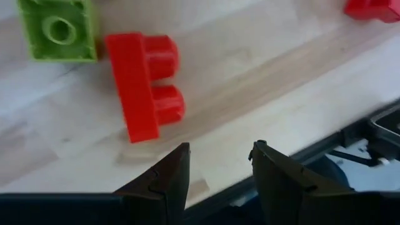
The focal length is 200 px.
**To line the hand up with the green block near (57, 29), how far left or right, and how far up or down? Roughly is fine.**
Left: 9 cm and up: 6 cm.

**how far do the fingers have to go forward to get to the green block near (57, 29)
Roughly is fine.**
Around 2 cm.

